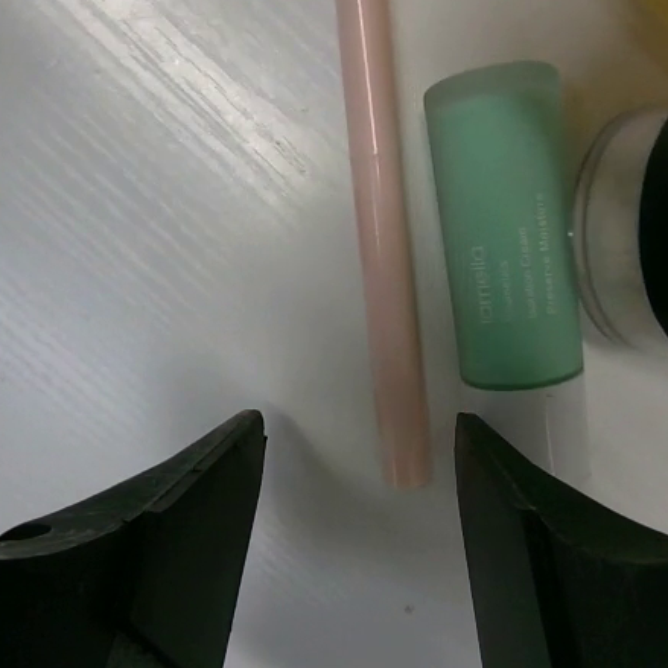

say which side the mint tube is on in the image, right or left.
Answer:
right
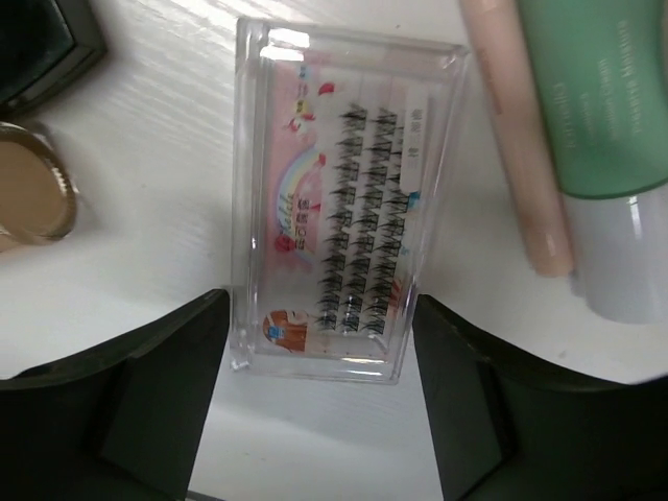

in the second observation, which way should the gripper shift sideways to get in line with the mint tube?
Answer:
right
